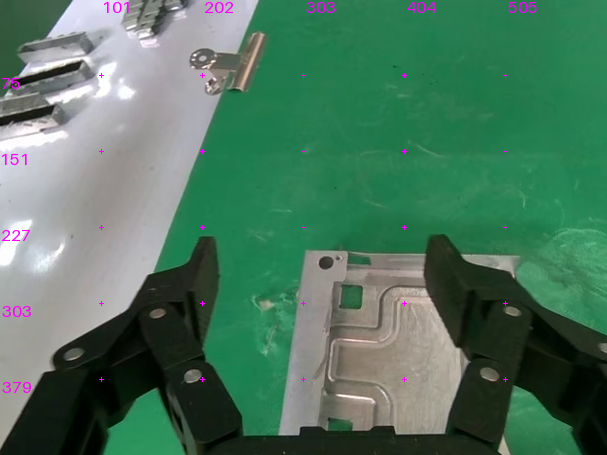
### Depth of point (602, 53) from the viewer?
~309 mm.

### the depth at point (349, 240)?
~270 mm.

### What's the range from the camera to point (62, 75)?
~658 mm.

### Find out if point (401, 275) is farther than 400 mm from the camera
No.

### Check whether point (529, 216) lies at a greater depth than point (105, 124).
No.

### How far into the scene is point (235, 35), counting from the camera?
~644 mm.

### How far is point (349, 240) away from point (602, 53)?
~233 mm.

